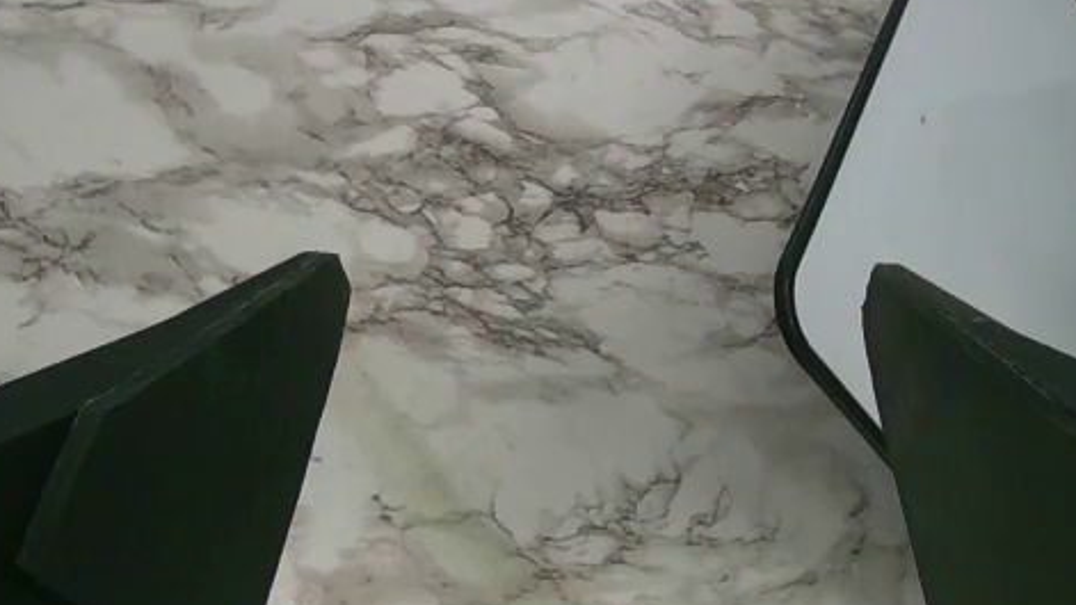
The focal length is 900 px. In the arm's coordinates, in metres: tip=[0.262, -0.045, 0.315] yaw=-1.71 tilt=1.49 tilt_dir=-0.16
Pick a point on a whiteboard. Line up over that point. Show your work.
Whiteboard: pixel (997, 144)
Where the gripper would land: (422, 599)
Offset right in the image ≈ 0.249 m
Offset up in the image ≈ 0.203 m
Image right, in the arm's axes = (cos(yaw), sin(yaw)) = (cos(-1.71), sin(-1.71)) = (-0.139, -0.990)
Image up, in the arm's axes = (-sin(yaw), cos(yaw)) = (0.990, -0.139)
Move = offset right × image right + offset up × image up = 0.249 × (-0.139, -0.990) + 0.203 × (0.990, -0.139) = (0.166, -0.275) m
New position = tip + move = (0.262, -0.045) + (0.166, -0.275) = (0.428, -0.320) m
Length of the move = √(0.166² + (-0.275)²) = 0.321 m
Lined up before the move (within 0.02 m)? 0.321 ≥ 0.02, so no
